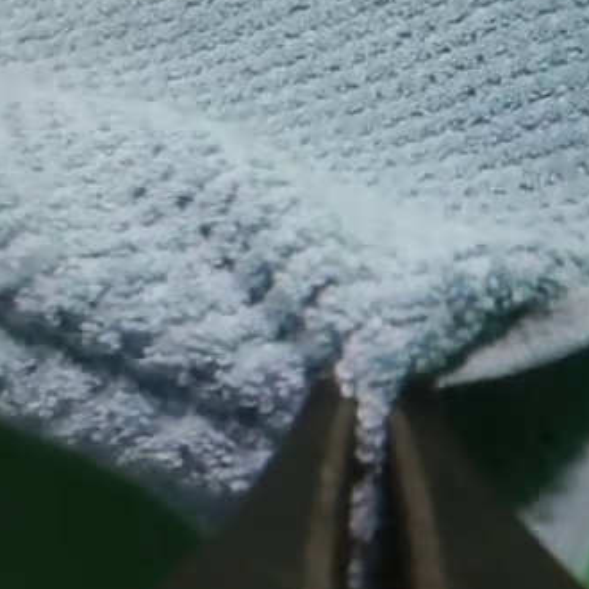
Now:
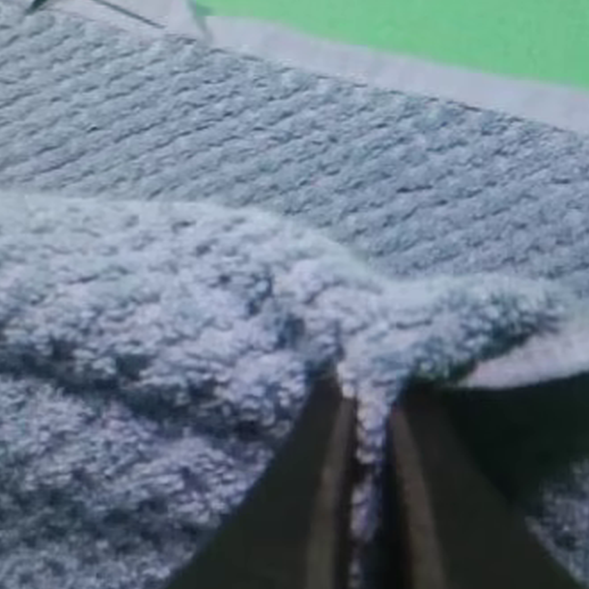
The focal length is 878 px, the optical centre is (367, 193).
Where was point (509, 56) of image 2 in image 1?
out of view
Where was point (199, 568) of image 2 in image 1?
on the gripper
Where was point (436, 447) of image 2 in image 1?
on the gripper
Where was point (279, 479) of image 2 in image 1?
on the gripper
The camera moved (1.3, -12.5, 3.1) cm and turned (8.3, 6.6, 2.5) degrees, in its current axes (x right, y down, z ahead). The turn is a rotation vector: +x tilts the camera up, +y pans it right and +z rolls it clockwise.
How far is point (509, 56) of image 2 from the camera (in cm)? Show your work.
Match in image 1: out of view, so can't triangulate
Depth by eye ≈ 26.5 cm
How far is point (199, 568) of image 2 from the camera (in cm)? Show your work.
Match in image 1: it moves with the camera, so can't triangulate
Depth by eye ≈ 7.5 cm
